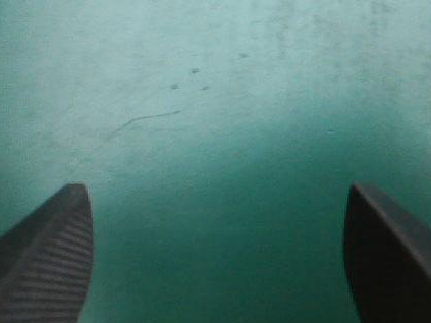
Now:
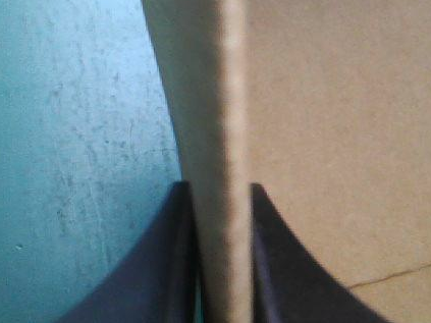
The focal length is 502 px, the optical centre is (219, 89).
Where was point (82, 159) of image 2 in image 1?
[311, 17]
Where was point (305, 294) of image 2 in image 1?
on the gripper
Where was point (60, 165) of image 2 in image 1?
[293, 17]
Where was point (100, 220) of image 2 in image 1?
[322, 80]
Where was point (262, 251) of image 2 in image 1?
on the gripper
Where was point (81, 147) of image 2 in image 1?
[311, 5]
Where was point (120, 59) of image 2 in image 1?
out of view
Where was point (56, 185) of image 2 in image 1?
[288, 36]
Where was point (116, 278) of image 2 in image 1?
on the gripper
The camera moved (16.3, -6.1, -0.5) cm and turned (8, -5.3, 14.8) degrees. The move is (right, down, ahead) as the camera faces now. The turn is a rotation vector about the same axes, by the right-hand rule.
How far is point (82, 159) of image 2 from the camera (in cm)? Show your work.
Same point in image 1: (311, 17)
Lens distortion: small
Without the rotation = (311, 17) rotated by (-8, 5.3, -14.8) degrees = (345, 59)
Shift in x = 345 - 82 = 263 px
Pixels from centre = 345 - 219 = 126 px
Depth = (focal length × move right - pixels from centre × move ahead) / shift = (502 × 16.3 - 126 × (-0.5)) / 263 = (8182.6 - (-63)) / 263 = 8245.6 / 263 = 31.4 cm
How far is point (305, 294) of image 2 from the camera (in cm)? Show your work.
Same point in image 1: it moves with the camera, so can't triangulate
Estimated depth ≈ 7.3 cm
